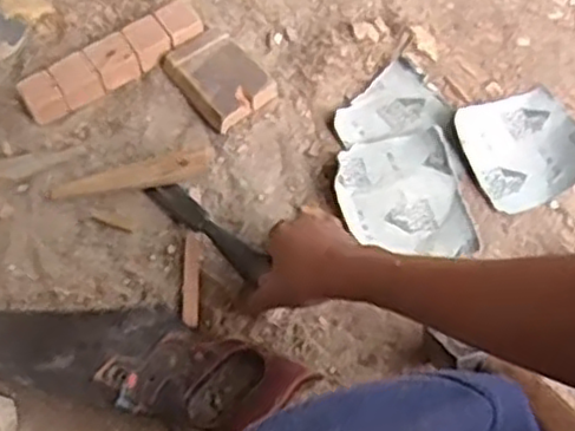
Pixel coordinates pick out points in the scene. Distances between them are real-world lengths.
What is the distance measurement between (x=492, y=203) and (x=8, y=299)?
44.0 cm

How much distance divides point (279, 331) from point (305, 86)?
25.5cm

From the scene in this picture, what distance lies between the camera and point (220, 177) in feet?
2.456

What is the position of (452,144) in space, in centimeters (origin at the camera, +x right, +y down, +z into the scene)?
(15.3, -6.6, 76.8)

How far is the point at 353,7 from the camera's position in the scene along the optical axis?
84.6cm

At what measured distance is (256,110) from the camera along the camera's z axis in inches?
30.89

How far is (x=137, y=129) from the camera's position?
760mm

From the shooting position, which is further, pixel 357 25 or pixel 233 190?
pixel 357 25

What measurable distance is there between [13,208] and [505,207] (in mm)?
450

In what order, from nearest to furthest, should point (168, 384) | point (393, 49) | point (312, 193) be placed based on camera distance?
point (168, 384) → point (312, 193) → point (393, 49)

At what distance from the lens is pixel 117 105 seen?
77.7 cm

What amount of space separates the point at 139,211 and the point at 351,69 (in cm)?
25.5

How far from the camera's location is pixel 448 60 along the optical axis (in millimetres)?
832

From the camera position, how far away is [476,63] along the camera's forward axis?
2.728 ft

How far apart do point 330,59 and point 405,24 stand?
99 millimetres

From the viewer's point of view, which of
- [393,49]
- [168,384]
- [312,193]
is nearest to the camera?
[168,384]

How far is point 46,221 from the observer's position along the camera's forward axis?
72.9 cm

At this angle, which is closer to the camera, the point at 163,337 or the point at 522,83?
the point at 163,337

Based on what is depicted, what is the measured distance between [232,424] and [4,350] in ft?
0.631

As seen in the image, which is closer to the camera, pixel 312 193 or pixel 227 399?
pixel 227 399

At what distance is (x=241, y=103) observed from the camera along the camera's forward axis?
30.01 inches

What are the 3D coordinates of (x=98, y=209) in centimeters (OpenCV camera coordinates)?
(-17.4, -0.6, 73.5)

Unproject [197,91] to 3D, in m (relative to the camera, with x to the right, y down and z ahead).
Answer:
(-0.085, -0.117, 0.763)
